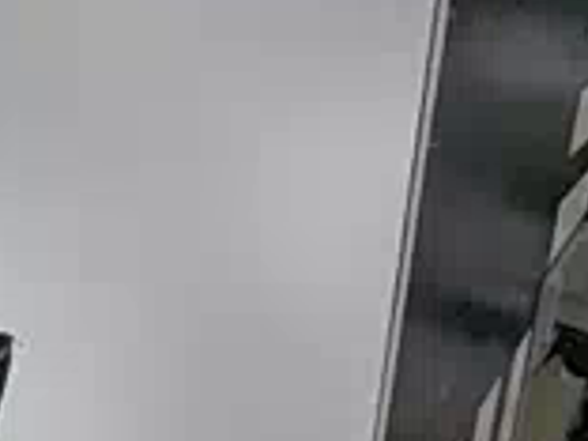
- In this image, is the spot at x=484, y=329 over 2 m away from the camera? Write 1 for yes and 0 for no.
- 1
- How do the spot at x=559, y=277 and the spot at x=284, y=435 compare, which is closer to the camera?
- the spot at x=284, y=435
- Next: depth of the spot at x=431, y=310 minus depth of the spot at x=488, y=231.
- around -0.61 m
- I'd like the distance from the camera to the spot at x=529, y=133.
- around 4.90 m
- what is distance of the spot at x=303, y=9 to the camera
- around 0.35 m
